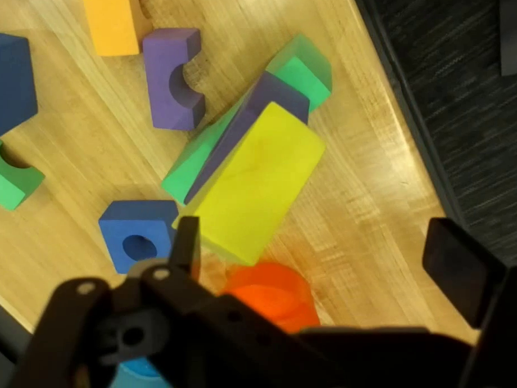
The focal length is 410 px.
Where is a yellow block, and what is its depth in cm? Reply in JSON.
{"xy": [240, 204], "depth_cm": 19.3}
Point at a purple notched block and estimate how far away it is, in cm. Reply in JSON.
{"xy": [172, 44], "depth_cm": 31.6}
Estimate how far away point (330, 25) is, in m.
0.324
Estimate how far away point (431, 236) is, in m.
0.155
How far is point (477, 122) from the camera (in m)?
1.323
